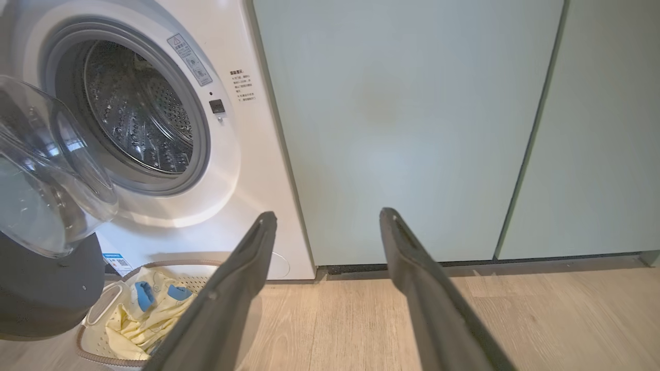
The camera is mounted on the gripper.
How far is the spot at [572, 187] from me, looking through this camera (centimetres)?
About 46 centimetres.
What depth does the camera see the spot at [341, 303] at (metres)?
About 0.62 metres.
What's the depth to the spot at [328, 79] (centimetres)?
About 39 centimetres.
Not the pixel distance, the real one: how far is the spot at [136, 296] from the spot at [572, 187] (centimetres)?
About 92 centimetres.
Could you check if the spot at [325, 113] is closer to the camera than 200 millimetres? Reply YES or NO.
NO.
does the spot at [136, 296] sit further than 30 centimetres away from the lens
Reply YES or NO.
YES.
